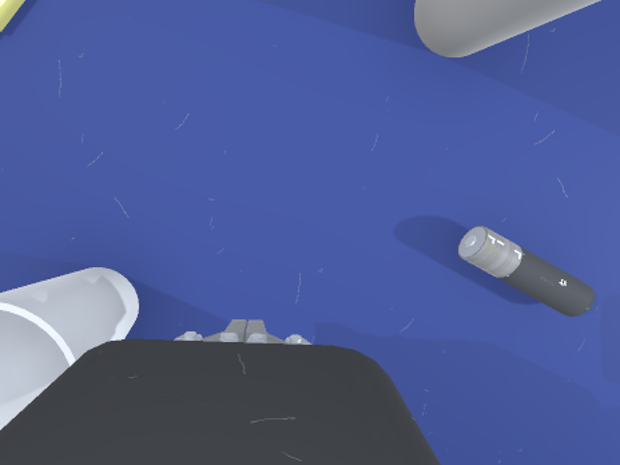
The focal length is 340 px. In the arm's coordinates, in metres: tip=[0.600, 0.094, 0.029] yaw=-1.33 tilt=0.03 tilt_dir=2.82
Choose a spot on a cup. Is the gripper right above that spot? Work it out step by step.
Cup: pixel (16, 352)
Spot straight below the gripper: (255, 294)
Gap right in the picture ≈ -0.117 m
Gap up in the picture ≈ -0.020 m
Picture right, in the arm's axes = (cos(yaw), sin(yaw)) = (cos(-1.33), sin(-1.33)) = (0.238, -0.971)
Picture up, in the arm's axes = (-sin(yaw), cos(yaw)) = (0.971, 0.238)
Move = gap right × picture right + gap up × picture up = -0.117 × (0.238, -0.971) + (-0.020) × (0.971, 0.238) = (-0.047, 0.109) m
Goal = tip + move = (0.600, 0.094) + (-0.047, 0.109) = (0.553, 0.203) m
Length of the move = √((-0.047)² + 0.109²) = 0.119 m
Lined up (within 0.02 m)? 0.119 ≥ 0.02, so no
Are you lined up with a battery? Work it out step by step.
Battery: pixel (525, 271)
Spot straight below the gripper: (255, 294)
Gap right in the picture ≈ 0.145 m
Gap up in the picture ≈ 0.027 m
Picture right, in the arm's axes = (cos(yaw), sin(yaw)) = (cos(-1.33), sin(-1.33)) = (0.238, -0.971)
Picture up, in the arm's axes = (-sin(yaw), cos(yaw)) = (0.971, 0.238)
Move = gap right × picture right + gap up × picture up = 0.145 × (0.238, -0.971) + 0.027 × (0.971, 0.238) = (0.061, -0.134) m
Goal = tip + move = (0.600, 0.094) + (0.061, -0.134) = (0.661, -0.040) m
Length of the move = √(0.061² + (-0.134)²) = 0.147 m
Lined up (within 0.02 m)? 0.147 ≥ 0.02, so no
